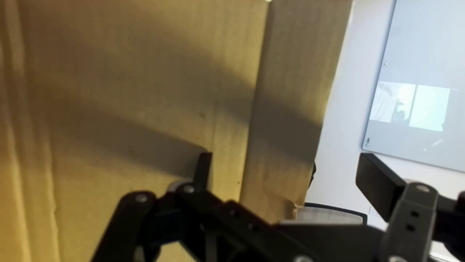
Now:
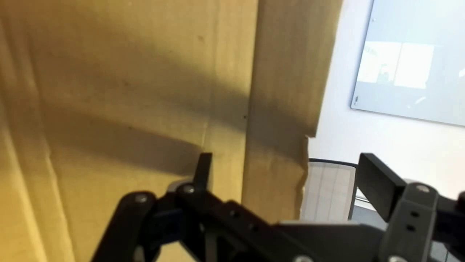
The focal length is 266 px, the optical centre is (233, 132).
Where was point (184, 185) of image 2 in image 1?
on the gripper
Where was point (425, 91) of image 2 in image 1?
[441, 134]
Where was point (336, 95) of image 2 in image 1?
[349, 134]
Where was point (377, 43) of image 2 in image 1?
[390, 82]
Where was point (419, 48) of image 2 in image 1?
[433, 91]
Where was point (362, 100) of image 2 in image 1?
[373, 142]
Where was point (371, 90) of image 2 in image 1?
[385, 130]
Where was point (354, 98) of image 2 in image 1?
[365, 139]
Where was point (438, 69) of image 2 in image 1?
[454, 112]
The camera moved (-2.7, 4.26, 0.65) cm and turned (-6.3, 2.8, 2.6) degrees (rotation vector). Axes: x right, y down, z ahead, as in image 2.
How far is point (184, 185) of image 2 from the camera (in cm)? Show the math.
Same point in image 1: it moves with the camera, so can't triangulate
Depth by eye ~ 11.7 cm
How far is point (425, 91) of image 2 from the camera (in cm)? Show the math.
Same point in image 1: (441, 134)
Lens distortion: small
Without the rotation = (441, 134) rotated by (6.3, -2.8, -2.6) degrees = (421, 96)
Parallax in y = 96 - 91 = 5 px, too small to triangulate
Depth by eye ~ 238.6 cm
